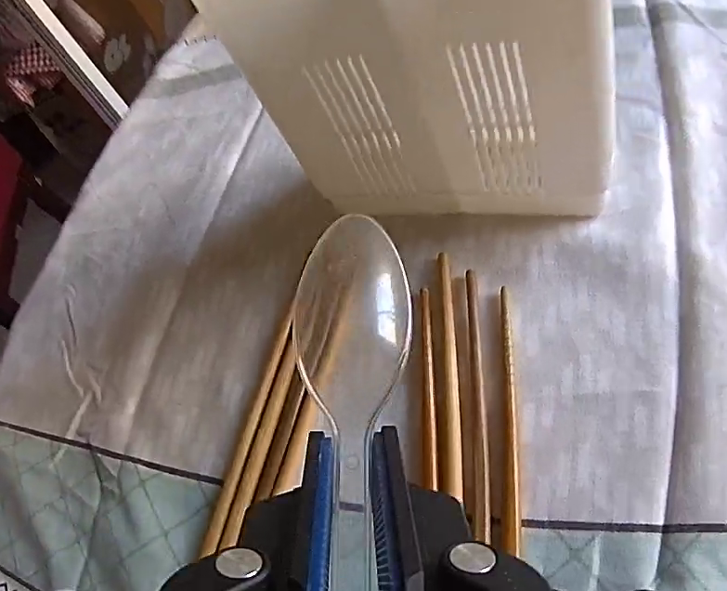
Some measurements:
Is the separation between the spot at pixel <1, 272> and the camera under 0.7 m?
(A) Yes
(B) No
B

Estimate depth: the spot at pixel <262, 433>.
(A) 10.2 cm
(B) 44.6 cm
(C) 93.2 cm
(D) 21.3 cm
D

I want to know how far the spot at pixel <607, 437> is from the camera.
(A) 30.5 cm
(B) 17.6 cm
B

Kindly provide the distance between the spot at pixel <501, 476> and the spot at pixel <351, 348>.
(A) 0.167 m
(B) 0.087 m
B

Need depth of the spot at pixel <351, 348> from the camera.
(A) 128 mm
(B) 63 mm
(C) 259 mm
A

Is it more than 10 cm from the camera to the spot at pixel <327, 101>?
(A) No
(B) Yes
B

